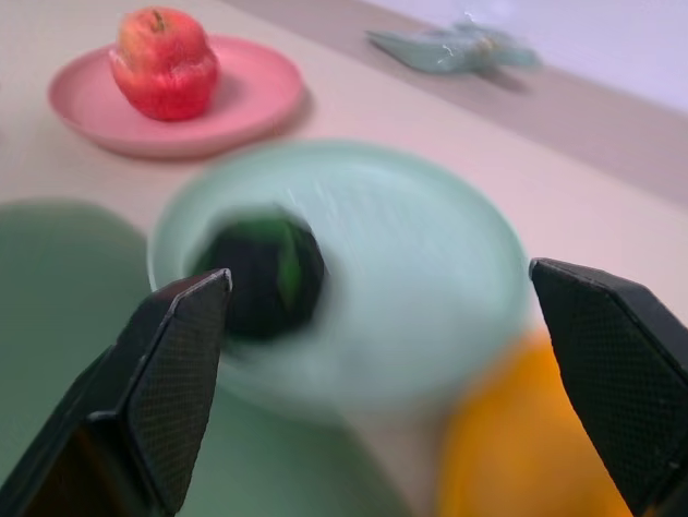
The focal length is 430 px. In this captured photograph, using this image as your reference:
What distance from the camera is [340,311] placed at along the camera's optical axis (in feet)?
0.69

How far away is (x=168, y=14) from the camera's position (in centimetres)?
29.5

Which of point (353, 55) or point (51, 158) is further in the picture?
point (353, 55)

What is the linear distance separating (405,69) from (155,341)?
0.47m

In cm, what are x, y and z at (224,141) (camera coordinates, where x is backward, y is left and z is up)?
(-30.4, 8.5, 8.3)

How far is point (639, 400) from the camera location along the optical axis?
6.7 centimetres

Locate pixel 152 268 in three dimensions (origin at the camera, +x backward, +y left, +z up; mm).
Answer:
(-196, 88, -5)

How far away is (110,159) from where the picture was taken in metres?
0.29

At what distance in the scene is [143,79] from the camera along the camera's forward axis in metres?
0.29

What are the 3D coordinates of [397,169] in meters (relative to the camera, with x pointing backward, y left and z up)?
(-0.290, -0.036, 0.060)

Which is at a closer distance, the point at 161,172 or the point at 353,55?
the point at 161,172

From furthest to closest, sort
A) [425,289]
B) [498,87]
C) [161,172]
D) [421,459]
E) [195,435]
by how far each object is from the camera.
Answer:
1. [498,87]
2. [161,172]
3. [425,289]
4. [421,459]
5. [195,435]

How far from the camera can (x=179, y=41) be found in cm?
28.8

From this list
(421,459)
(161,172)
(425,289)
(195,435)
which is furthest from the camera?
(161,172)

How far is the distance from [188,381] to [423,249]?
0.625ft

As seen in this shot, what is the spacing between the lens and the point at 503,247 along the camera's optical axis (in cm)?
24.3

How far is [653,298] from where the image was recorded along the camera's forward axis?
0.07 m

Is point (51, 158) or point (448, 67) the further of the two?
point (448, 67)

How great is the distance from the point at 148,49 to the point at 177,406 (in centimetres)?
28.8

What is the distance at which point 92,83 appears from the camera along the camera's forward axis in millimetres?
350

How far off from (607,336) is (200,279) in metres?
0.08

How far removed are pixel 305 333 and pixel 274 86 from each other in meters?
0.27

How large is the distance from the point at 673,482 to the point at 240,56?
43.6 cm
